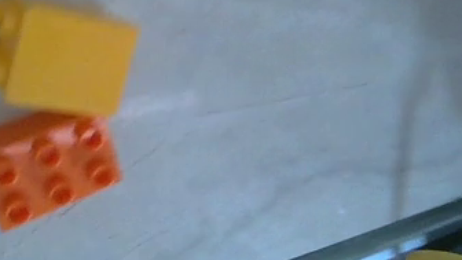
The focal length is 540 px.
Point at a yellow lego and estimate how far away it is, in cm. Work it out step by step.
Position in the image: (55, 58)
Opposite edges: (43, 107), (67, 10)
Apparent size = sqrt((67 - 43)^2 + (107 - 10)^2) = 100 px
Physical size: about 3.2 cm
Depth = focal length * physical size / apparent size = 540 * 3.2 / 100 = 17.3 cm
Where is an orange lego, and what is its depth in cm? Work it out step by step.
Position in the image: (43, 161)
Opposite edges: (29, 115), (61, 206)
Apparent size = sqrt((61 - 29)^2 + (206 - 115)^2) = 96 px
Physical size: about 3.5 cm
Depth = focal length * physical size / apparent size = 540 * 3.5 / 96 = 19.7 cm
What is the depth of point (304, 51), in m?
0.251
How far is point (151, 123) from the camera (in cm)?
22.7
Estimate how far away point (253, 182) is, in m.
0.260
